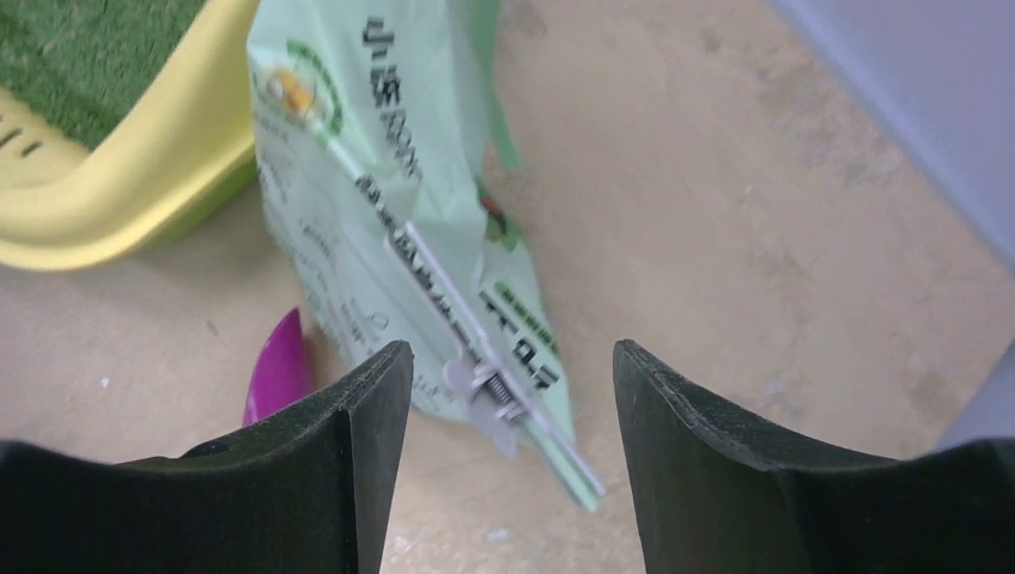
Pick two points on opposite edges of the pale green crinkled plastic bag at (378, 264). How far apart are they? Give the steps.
Actual size ≈ 12.9 cm
Endpoints: (303, 281), (519, 234)
Size in the image = √((519 − 303)² + (281 − 234)²) = 221 px
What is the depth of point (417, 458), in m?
0.386
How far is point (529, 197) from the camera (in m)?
0.416
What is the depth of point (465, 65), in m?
0.231
